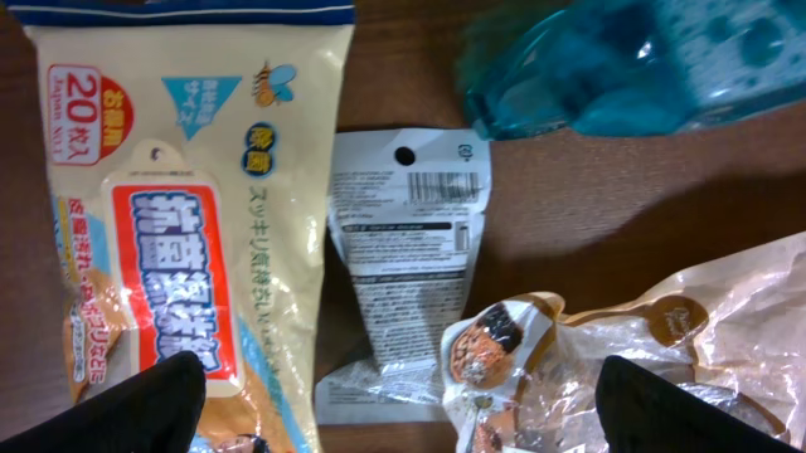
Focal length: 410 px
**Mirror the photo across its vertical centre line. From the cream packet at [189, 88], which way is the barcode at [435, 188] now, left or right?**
Left

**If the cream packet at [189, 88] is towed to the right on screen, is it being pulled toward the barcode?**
Yes

